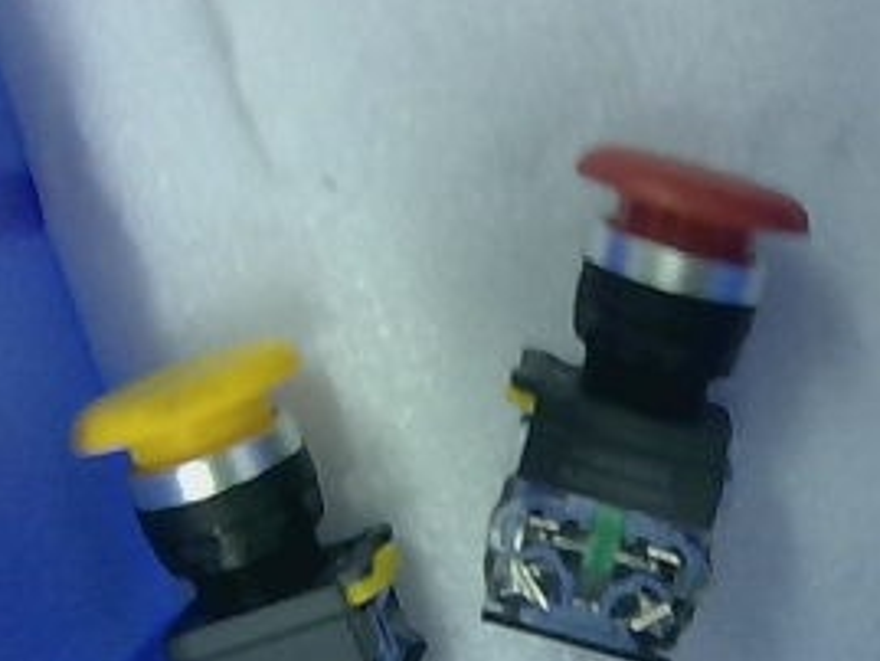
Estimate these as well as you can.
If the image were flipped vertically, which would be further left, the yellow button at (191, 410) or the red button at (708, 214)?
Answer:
the yellow button
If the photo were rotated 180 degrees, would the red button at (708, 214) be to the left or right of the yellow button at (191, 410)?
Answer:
left
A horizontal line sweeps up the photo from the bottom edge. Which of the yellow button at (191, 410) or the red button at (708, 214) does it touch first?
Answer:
the yellow button
